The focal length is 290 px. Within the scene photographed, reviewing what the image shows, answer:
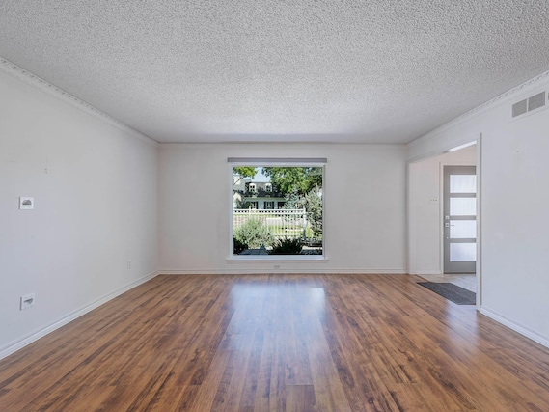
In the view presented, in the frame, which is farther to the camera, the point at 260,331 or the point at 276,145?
the point at 276,145

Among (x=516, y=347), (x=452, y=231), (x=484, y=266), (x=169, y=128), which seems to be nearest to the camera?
(x=516, y=347)

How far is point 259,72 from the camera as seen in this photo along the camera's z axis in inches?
100

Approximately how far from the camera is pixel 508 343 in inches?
101

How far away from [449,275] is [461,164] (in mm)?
2076

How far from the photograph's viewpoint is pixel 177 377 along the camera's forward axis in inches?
84.1

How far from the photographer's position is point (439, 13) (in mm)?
1730

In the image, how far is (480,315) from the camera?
3294 millimetres

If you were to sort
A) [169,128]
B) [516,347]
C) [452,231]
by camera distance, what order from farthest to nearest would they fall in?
[452,231]
[169,128]
[516,347]

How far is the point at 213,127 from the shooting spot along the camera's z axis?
4.36 metres

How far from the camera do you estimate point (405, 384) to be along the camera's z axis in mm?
1981

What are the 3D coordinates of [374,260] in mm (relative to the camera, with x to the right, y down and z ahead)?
(1906, 1022, 5425)

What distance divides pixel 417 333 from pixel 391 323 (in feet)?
0.98

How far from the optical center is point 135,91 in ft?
10.00

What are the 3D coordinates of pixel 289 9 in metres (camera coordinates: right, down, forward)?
(0.09, -1.17, 1.72)

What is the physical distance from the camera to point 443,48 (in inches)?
83.3

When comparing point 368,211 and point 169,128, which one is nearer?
point 169,128

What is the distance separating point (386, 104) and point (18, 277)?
402 centimetres

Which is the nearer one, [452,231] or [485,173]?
[485,173]

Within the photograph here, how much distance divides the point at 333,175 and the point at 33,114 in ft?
14.1

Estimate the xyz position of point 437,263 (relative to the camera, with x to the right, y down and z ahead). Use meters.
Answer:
(3.06, 1.08, 5.31)

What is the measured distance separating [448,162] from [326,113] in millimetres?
3094

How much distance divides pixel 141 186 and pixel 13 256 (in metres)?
2.44
